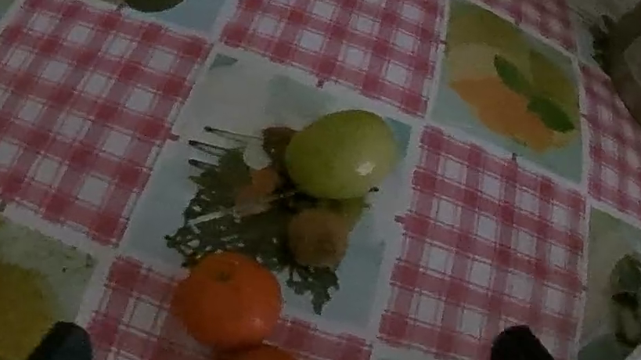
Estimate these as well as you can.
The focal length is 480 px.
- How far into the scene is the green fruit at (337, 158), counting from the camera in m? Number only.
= 0.206
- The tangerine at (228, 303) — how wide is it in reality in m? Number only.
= 0.038
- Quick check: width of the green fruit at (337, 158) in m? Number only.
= 0.049
